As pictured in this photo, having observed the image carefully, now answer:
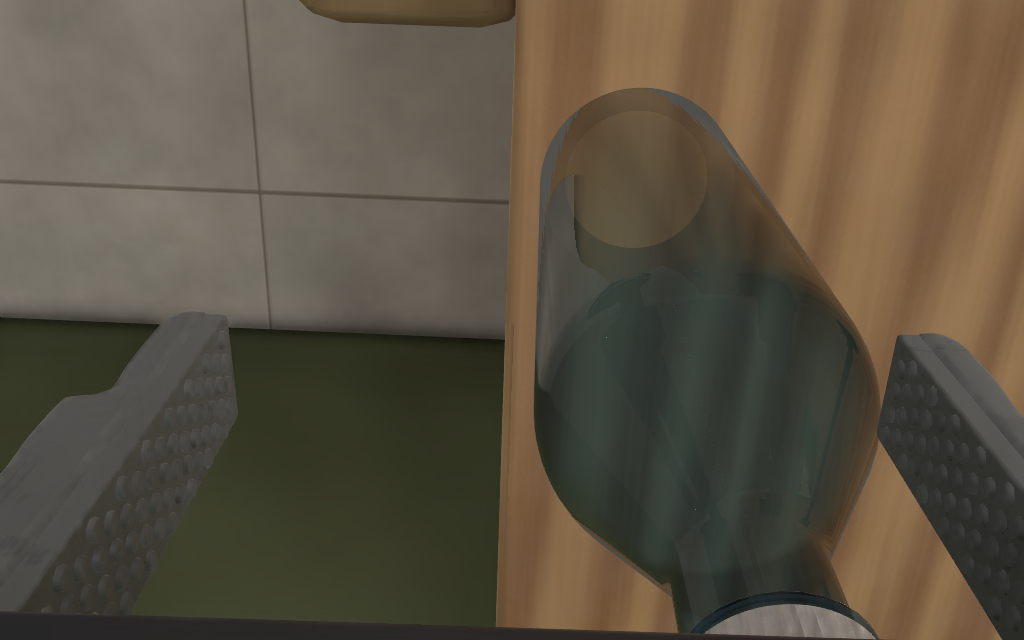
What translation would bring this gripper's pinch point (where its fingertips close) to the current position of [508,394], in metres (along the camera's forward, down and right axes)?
(0.395, 0.034, -0.010)

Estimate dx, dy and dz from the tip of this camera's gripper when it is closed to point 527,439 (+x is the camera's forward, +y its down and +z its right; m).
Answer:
(0.404, 0.062, 0.001)

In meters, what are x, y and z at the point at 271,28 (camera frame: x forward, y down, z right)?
(1.175, -0.358, -0.296)

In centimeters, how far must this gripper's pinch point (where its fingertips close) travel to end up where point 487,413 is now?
99.9

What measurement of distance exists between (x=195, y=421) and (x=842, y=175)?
0.42m

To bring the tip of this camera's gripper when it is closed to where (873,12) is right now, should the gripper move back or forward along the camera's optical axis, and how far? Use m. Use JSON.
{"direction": "forward", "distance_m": 0.297}

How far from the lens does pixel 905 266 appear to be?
51.4 cm

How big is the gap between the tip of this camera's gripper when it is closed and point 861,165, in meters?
0.38

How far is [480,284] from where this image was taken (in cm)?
130.8

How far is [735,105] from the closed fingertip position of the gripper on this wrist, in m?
0.35

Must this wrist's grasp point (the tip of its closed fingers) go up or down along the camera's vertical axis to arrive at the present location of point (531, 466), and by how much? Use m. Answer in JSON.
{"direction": "down", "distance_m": 0.079}

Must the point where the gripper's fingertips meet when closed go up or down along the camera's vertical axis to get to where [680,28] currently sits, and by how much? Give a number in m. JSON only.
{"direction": "up", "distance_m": 0.152}

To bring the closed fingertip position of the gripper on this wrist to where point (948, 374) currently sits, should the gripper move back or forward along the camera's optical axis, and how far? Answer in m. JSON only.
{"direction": "back", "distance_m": 0.018}

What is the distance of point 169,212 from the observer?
50.39 inches

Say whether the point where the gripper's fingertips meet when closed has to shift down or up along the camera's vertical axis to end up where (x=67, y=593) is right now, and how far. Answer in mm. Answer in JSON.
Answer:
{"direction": "down", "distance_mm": 21}

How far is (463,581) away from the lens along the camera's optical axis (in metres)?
0.88

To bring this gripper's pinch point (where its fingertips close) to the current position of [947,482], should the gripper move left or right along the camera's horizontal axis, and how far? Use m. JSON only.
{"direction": "right", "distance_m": 0.055}

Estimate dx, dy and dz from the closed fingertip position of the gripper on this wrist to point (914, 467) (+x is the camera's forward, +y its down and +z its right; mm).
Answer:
(-15, 14, 54)

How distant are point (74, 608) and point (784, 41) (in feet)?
1.44

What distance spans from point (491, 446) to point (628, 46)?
2.242ft
